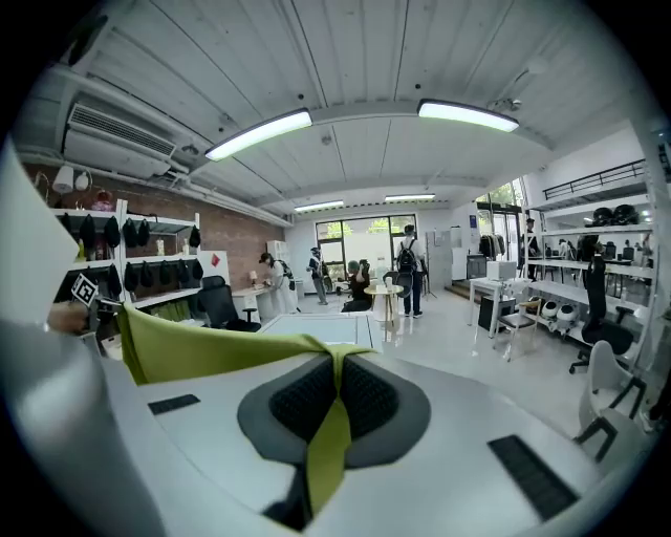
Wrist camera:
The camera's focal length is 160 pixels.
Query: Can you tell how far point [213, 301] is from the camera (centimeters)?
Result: Approximately 239.9 centimeters
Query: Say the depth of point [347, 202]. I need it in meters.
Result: Approximately 6.395 meters
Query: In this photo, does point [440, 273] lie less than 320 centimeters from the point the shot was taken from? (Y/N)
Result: N
